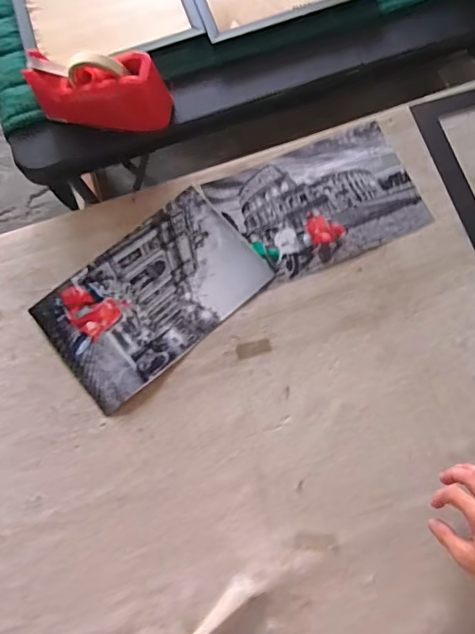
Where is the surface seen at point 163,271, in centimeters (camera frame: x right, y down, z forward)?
(-10.9, -6.9, 71.4)

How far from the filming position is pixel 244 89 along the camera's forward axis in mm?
813

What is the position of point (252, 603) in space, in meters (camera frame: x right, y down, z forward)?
(0.019, 0.331, 0.565)

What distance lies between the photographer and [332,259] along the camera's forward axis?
0.685 metres

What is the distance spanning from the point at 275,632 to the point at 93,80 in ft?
2.589

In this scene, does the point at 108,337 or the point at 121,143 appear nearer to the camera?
the point at 108,337

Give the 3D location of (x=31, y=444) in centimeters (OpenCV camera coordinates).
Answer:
(-26.9, 16.7, 65.6)

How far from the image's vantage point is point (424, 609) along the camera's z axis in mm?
539

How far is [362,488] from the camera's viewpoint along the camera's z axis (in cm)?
59.4

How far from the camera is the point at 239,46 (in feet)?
2.672

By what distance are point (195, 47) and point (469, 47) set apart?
33.66 inches

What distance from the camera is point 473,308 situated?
639mm

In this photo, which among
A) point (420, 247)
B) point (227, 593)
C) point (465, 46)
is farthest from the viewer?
point (465, 46)

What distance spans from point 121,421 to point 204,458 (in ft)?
0.409

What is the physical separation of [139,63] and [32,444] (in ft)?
1.834

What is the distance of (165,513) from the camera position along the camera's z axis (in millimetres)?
621

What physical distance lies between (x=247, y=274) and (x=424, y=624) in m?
0.481

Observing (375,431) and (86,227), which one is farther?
(86,227)

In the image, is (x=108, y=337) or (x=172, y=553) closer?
(x=172, y=553)

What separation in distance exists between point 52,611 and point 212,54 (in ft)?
2.813

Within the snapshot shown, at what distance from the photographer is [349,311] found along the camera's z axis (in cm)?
65.9

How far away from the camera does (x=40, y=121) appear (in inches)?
32.28

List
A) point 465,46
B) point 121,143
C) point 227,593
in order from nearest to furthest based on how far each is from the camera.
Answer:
point 227,593
point 121,143
point 465,46
